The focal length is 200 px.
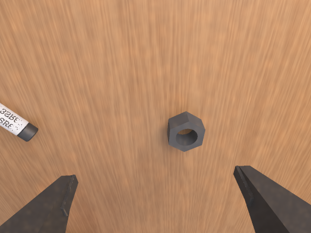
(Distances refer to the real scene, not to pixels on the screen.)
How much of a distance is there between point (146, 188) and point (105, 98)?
0.136 metres

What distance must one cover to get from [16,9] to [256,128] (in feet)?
0.753

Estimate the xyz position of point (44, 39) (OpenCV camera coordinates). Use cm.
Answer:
(-8.4, -5.9, 15.0)

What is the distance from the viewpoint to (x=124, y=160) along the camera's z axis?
0.227m

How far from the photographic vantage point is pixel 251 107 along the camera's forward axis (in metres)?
0.193

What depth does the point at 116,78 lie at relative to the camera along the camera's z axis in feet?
0.561

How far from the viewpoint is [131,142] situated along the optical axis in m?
0.212

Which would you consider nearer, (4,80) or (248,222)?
(4,80)

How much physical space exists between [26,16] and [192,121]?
152 millimetres

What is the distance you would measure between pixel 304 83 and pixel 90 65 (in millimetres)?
186

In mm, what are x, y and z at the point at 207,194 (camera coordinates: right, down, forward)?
(67, 102, 268)

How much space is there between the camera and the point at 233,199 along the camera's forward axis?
10.87 inches

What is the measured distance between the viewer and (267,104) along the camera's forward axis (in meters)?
0.192

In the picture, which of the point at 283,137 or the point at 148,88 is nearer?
the point at 148,88

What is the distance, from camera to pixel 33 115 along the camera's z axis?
18.8cm

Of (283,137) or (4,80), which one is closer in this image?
(4,80)

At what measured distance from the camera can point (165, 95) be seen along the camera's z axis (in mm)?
182

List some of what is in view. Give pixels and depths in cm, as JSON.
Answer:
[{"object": "nut", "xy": [188, 138], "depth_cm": 20.2}]
